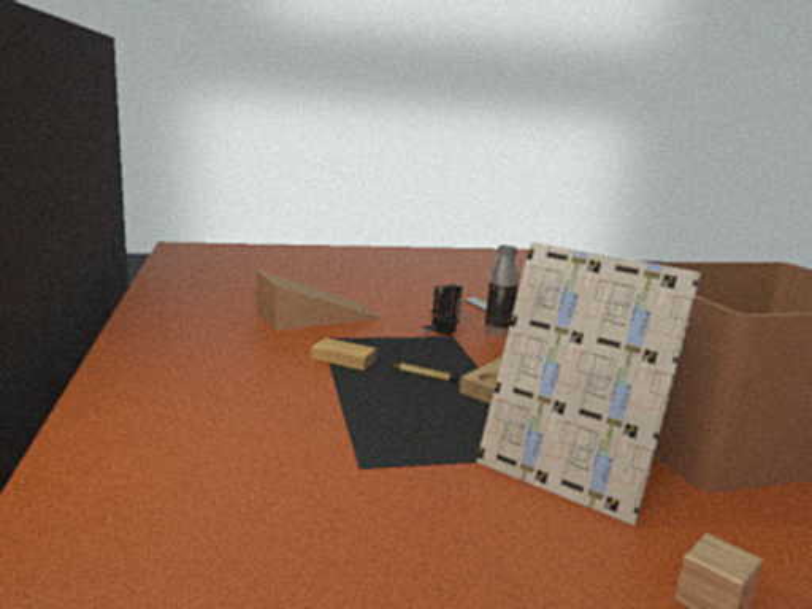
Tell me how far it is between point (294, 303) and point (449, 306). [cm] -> 25.3 cm.
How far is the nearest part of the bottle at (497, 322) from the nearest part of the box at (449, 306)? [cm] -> 4.6 cm.
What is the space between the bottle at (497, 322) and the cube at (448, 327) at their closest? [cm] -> 4.9 cm.
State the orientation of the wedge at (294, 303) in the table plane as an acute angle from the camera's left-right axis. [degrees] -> 29 deg.
